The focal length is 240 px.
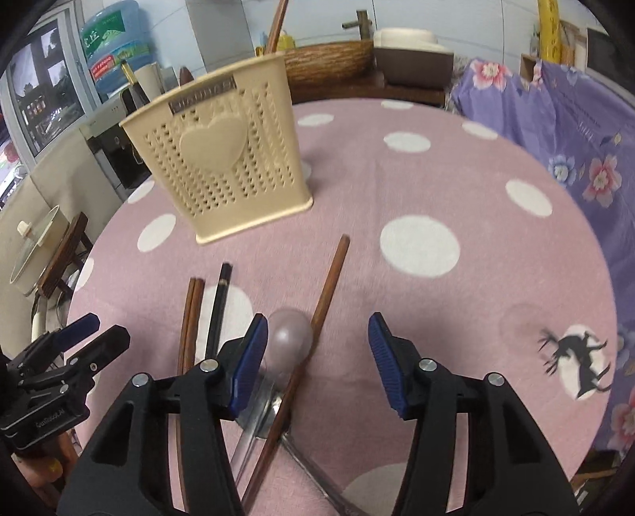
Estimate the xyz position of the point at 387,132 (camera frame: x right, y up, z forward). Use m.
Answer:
(0.111, 0.197, 0.343)

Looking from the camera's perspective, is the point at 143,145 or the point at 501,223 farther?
the point at 501,223

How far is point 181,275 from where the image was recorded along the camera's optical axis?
0.221 metres

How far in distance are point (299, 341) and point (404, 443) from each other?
94 millimetres

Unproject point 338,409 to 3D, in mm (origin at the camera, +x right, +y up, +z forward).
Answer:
(12, -94, 129)

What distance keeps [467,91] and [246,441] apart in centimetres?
82.4

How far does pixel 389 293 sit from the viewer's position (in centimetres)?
17.4

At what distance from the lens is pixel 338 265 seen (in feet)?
0.629

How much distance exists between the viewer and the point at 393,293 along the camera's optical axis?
173mm

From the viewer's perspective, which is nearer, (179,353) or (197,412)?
(197,412)

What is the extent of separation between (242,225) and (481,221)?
24.3cm

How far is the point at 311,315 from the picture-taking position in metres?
0.173

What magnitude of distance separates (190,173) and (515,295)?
29.1 cm

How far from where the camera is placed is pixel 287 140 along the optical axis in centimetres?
18.6

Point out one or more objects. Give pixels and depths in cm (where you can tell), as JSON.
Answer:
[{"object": "single brown chopstick", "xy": [329, 285], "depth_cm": 18.1}, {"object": "black chopstick", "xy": [220, 301], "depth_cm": 18.7}, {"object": "clear spoon", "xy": [289, 338]}, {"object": "metal utensil", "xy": [262, 405], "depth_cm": 12.8}, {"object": "pink dotted tablecloth", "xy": [416, 179], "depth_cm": 25.4}, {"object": "purple floral cloth", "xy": [555, 139]}]

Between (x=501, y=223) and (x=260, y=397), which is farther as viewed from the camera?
(x=501, y=223)

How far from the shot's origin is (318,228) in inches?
8.96

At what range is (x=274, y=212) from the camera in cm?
24.2
